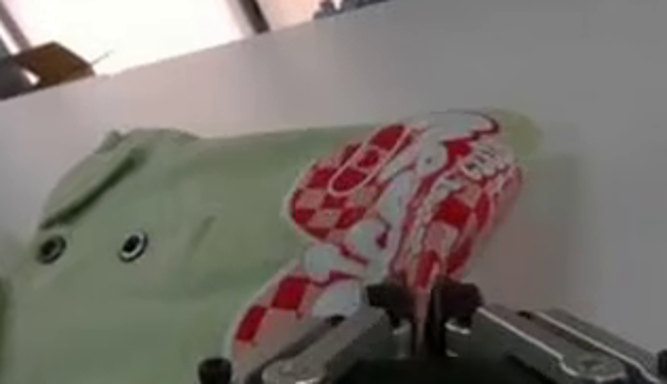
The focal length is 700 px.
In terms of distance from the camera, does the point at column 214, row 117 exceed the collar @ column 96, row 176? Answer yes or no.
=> yes
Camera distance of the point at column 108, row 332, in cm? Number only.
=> 30.3
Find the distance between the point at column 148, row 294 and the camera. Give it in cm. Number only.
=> 31.2
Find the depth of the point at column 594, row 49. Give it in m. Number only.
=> 0.345
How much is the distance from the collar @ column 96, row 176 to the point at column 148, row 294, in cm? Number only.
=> 13.4
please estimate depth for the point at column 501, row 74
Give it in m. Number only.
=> 0.369
